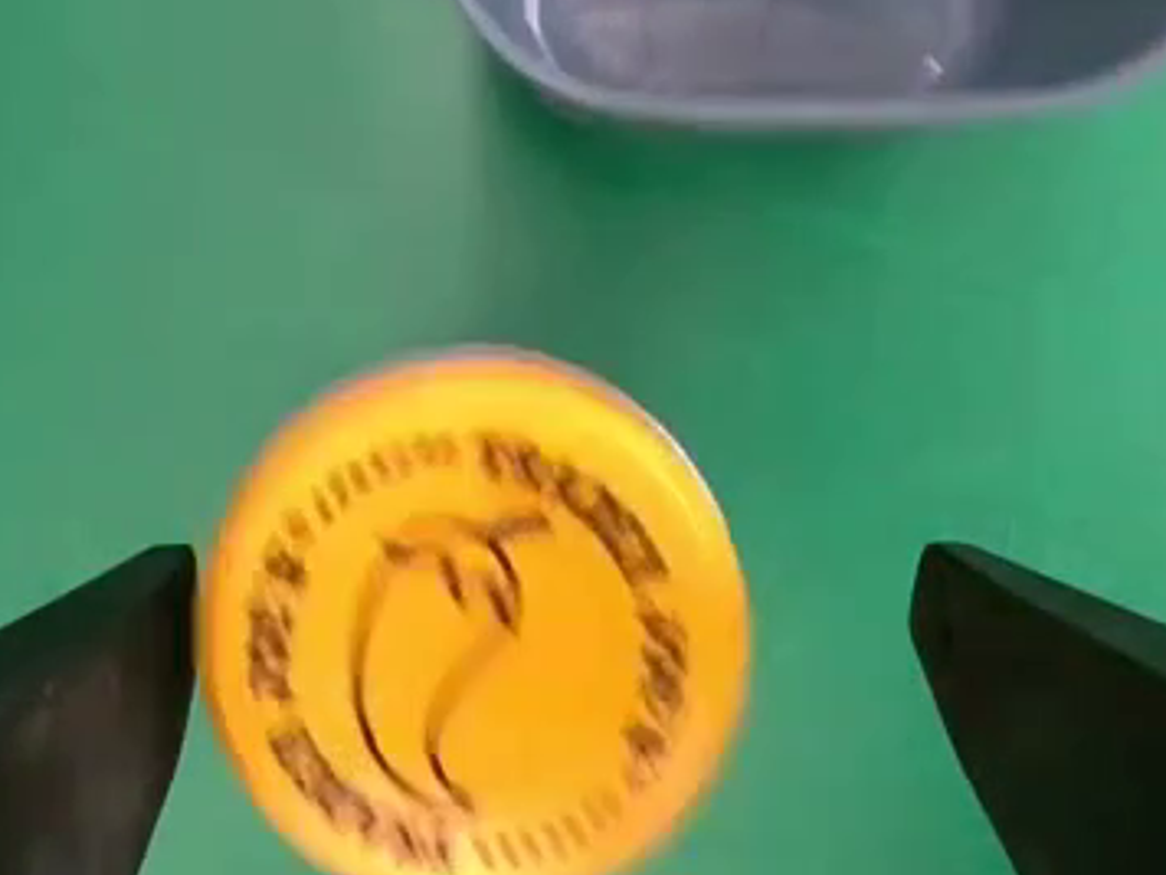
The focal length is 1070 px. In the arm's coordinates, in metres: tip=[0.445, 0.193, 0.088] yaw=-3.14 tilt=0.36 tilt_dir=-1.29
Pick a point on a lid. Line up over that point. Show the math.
Lid: pixel (476, 607)
Spot straight below the gripper: (585, 603)
Gap right in the picture ≈ -0.009 m
Gap up in the picture ≈ 0.003 m
Picture right, in the arm's axes = (cos(yaw), sin(yaw)) = (cos(-3.14), sin(-3.14)) = (-1.000, -0.002)
Picture up, in the arm's axes = (-sin(yaw), cos(yaw)) = (0.002, -1.000)
Move = gap right * picture right + gap up * picture up = -0.009 * (-1.000, -0.002) + 0.003 * (0.002, -1.000) = (0.009, -0.003) m
New position = tip + move = (0.445, 0.193) + (0.009, -0.003) = (0.454, 0.190) m
Distance to move = sqrt(0.009^2 + (-0.003)^2) = 0.009 m
Already lined up (within 0.02 m)? 0.009 < 0.02, so yes
